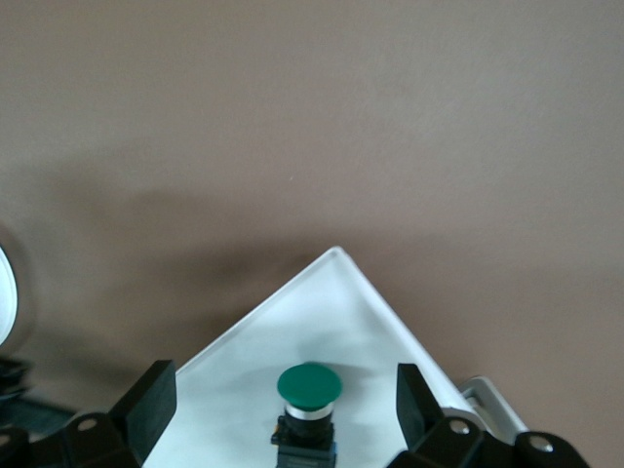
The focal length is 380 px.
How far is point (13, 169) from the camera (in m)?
0.335
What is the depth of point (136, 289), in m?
0.337
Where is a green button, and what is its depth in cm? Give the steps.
Location: (308, 385)
Edges: (284, 398), (335, 373)
Apparent size = √((335 - 284)² + (398 - 373)²) = 57 px
Real size ≈ 3.4 cm
Distance from the camera = focal length · real size / apparent size = 380 · 3.4 / 57 = 22.7 cm
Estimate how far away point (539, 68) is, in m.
0.274
